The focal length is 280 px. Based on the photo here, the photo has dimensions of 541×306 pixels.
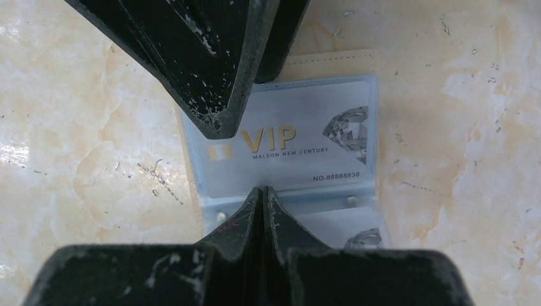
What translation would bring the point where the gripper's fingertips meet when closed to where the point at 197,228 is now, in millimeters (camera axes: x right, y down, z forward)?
(-37, 21, 7)

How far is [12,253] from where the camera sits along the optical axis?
0.153 metres

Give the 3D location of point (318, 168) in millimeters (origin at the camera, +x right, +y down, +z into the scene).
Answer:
(25, 7, 145)

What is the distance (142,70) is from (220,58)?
0.286 ft

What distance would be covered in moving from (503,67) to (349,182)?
10.4 cm

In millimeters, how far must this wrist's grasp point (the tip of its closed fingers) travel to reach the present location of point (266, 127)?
36

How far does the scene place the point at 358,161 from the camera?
14.6 centimetres

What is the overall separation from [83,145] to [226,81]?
0.110 metres

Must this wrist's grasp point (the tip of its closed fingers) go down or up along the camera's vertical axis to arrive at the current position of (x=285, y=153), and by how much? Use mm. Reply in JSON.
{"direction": "up", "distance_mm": 21}

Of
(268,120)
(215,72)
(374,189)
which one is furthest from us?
(374,189)

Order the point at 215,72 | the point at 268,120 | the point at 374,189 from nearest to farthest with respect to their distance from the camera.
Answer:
the point at 215,72 < the point at 268,120 < the point at 374,189

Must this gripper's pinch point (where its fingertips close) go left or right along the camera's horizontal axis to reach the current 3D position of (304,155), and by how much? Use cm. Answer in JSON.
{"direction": "right", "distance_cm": 2.1}

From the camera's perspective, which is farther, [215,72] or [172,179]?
[172,179]

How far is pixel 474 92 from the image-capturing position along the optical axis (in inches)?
5.88

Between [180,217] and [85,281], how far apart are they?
129mm

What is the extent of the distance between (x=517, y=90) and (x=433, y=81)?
1.92 inches

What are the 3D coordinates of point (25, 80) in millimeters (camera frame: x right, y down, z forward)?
(-123, -37, 137)

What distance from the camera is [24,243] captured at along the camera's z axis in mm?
152

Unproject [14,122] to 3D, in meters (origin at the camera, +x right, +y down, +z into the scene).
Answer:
(-0.131, -0.017, 0.140)

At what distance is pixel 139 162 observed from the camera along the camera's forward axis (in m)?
0.147

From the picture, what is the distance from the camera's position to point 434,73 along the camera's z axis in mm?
147

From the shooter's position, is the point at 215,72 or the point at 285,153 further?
the point at 285,153

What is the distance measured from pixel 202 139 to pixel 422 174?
0.123 meters

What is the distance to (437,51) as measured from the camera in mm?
144

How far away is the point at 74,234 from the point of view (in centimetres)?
15.3

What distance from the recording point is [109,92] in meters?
0.140
